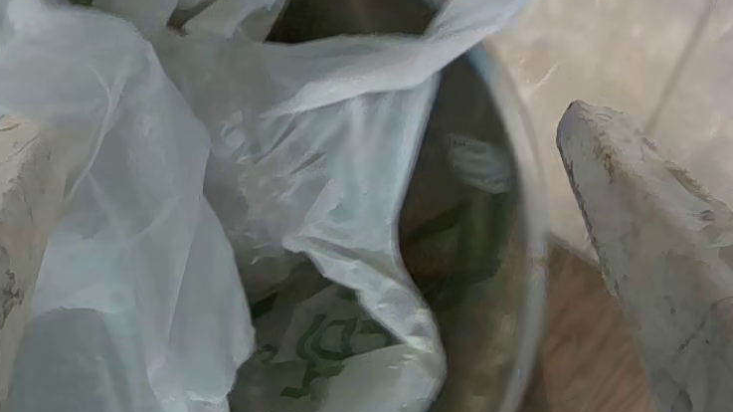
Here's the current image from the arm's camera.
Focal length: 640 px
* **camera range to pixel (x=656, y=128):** 60.5 centimetres
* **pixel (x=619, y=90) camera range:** 58.1 centimetres
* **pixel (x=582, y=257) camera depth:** 59.0 centimetres
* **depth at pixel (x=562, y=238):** 58.0 centimetres
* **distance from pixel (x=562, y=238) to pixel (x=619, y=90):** 13.6 centimetres
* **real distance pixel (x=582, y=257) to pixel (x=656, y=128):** 13.4 centimetres
